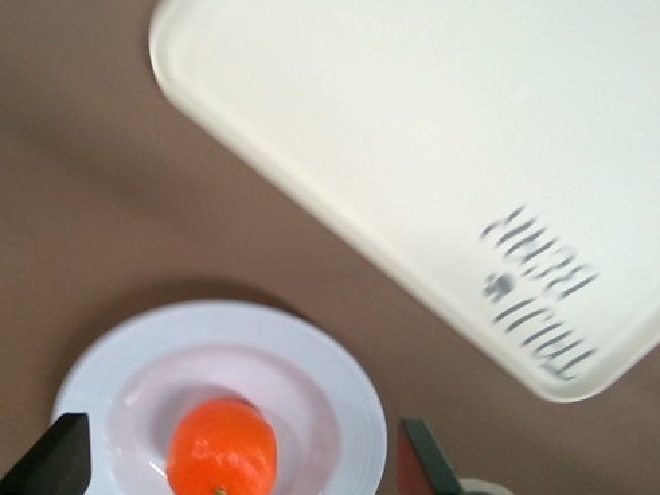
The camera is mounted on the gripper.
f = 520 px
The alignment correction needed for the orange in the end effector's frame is 1.0 in to the left and 3.4 in down.
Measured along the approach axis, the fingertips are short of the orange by 5.9 in.
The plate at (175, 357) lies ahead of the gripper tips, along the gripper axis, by 6.7 in.
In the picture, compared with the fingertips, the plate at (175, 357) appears higher.
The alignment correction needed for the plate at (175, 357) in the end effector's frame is 2.2 in to the left and 0.9 in down.
